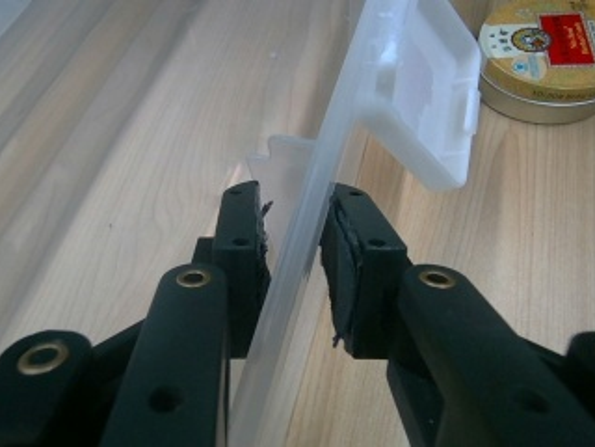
In camera coordinates, pixel [454, 244] has a depth of 18.4cm.
The camera sees pixel [482, 30] at a depth of 21.4cm.
From the viewpoint, pixel [389, 341] is farther than pixel [439, 336] by approximately 2.1cm.
The distance between the camera and pixel [149, 181] comes out to 21.5cm.
The Euclidean distance from pixel [439, 336] to pixel [482, 30] measures 20.4cm.
